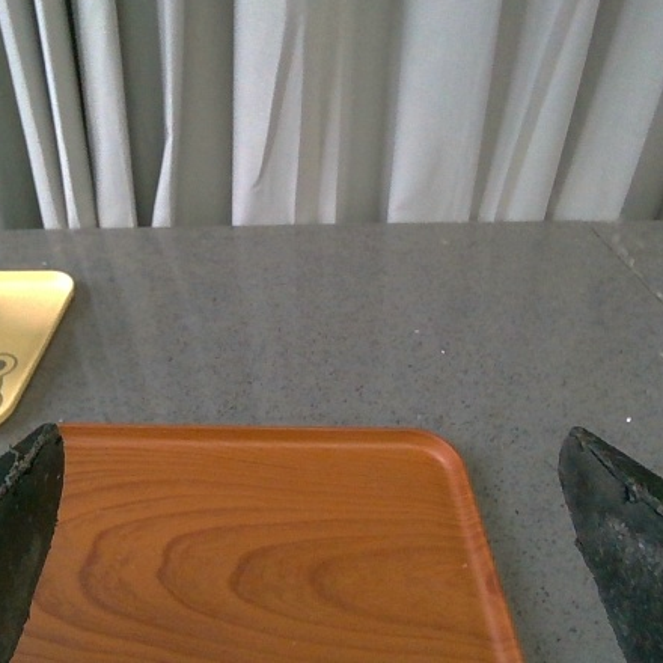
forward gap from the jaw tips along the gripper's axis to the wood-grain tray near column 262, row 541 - 165 millimetres
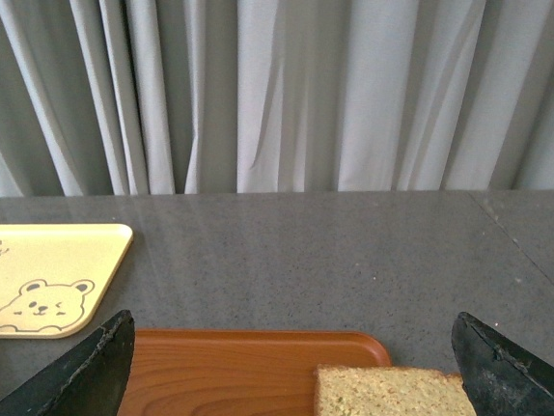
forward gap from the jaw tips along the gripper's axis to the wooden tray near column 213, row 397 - 158 millimetres
